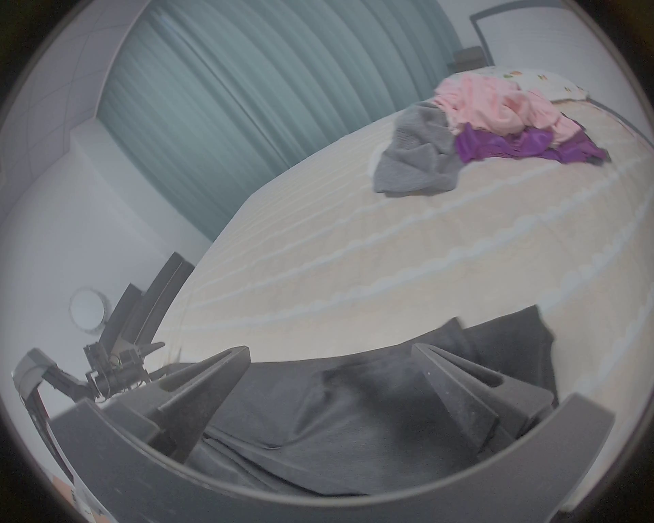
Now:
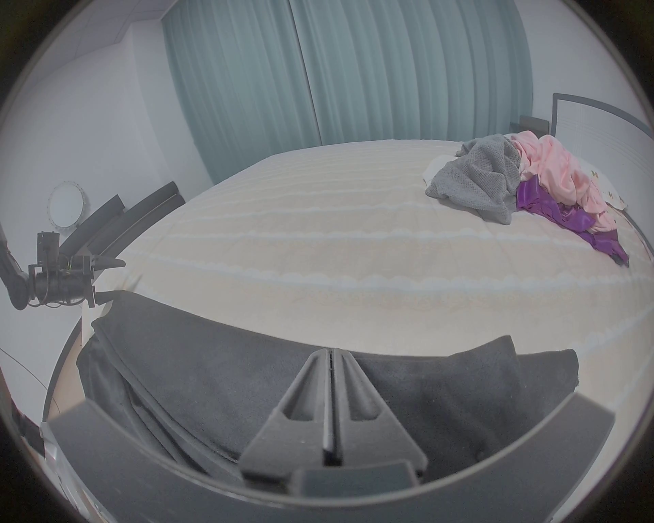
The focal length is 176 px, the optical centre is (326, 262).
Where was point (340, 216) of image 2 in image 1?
[308, 247]
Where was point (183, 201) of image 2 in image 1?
[191, 267]
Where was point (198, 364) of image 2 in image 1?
[240, 394]
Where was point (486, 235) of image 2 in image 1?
[429, 212]
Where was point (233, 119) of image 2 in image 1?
[202, 177]
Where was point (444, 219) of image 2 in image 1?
[389, 214]
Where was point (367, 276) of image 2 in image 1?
[331, 296]
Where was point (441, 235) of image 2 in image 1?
[386, 233]
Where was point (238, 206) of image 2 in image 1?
[234, 262]
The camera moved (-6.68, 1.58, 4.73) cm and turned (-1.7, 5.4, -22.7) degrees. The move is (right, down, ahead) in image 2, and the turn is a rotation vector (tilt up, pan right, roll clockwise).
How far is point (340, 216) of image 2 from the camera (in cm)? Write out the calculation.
Same point in image 1: (308, 247)
Lens distortion: small
Corrected for the turn = (308, 247) rotated by (1.7, -5.4, 22.7) degrees = (300, 232)
Shift in x = 300 − 340 = -40 px
Pixels from centre = 300 − 326 = -26 px
Depth = (focal length × move right − pixels from centre × move ahead) ÷ shift = (176 × (-6.68) − (-26) × 4.73) ÷ (-40) = (-1175.68 − (-122.98)) ÷ (-40) = -1052.7 ÷ (-40) = 26.3 cm
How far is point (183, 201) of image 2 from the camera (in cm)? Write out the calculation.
Same point in image 1: (191, 267)
Lens distortion: too large to triangulate
Estimated depth ≈ 170.8 cm
